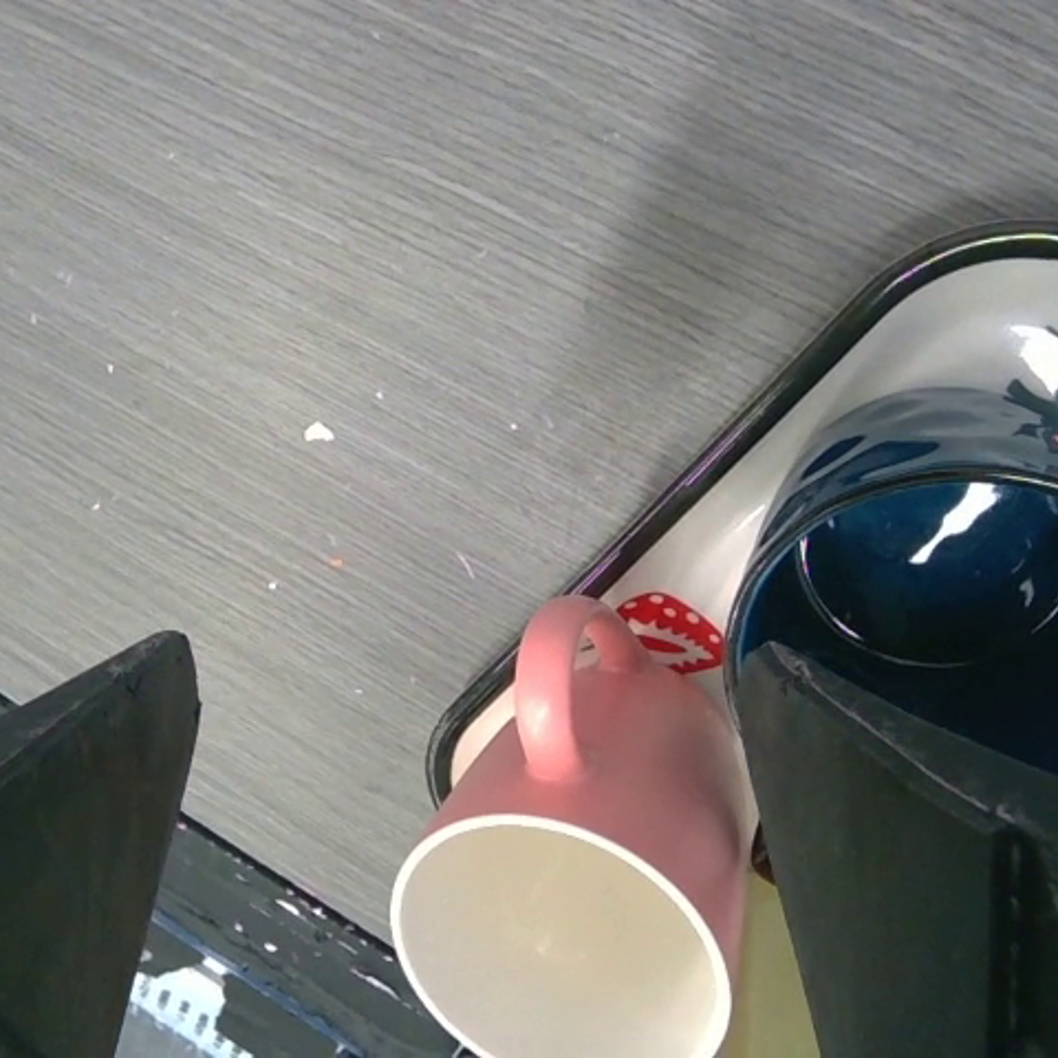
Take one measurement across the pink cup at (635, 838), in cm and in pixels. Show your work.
True size ≈ 7.8 cm
Edge pixels: (435, 816), (748, 851)
Size in the image = √((748 - 435)² + (851 - 816)²) = 315 px
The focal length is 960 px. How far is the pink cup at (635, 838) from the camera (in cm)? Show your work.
Depth = focal length · true size / size in the image = 960 · 7.8 / 315 = 23.8 cm
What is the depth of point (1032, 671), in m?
0.238
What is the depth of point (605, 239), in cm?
26.3
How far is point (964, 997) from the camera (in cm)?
8.0
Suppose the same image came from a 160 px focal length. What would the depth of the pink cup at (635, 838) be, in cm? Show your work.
Depth = focal length · true size / size in the image = 160 · 7.8 / 315 = 4.0 cm
